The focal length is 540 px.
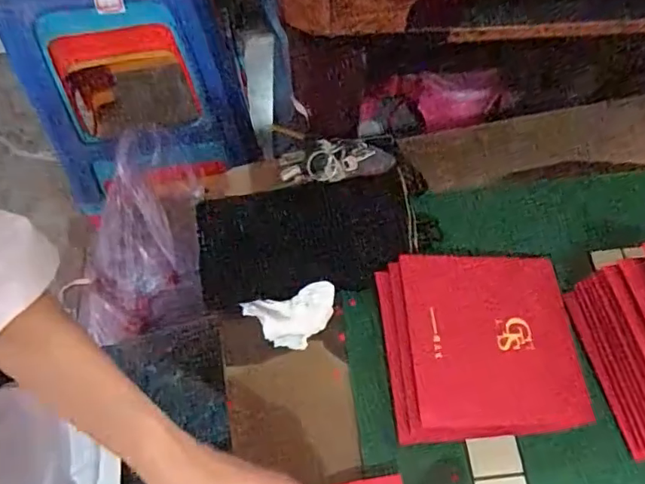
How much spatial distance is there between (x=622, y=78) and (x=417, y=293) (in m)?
0.295

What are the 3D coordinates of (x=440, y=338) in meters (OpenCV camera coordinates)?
(0.095, 0.077, 0.433)

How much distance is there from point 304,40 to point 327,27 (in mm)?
27

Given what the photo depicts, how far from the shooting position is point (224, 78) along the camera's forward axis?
0.823 meters

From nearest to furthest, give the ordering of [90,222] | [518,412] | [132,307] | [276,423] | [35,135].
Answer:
[518,412]
[276,423]
[132,307]
[90,222]
[35,135]

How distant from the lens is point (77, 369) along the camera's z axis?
1.164 feet

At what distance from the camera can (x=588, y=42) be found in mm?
447

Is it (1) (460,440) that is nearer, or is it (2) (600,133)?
(1) (460,440)

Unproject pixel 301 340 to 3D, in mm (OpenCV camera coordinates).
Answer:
(-18, 84, 464)

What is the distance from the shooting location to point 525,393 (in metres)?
0.415

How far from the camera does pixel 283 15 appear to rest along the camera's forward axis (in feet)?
1.390

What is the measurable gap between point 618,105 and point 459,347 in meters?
0.326

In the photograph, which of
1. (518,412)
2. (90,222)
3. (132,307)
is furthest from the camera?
(90,222)

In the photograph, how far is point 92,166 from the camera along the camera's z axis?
0.889m

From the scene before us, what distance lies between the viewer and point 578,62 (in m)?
0.474

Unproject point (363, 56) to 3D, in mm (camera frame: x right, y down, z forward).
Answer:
(35, -156, 456)

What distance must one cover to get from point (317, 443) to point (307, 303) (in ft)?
0.379

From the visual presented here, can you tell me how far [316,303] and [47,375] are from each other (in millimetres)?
207

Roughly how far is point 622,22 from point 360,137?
9.52 inches

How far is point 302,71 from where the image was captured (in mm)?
485

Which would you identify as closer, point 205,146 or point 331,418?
point 331,418

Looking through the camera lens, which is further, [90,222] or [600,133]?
[90,222]

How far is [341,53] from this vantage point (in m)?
0.453
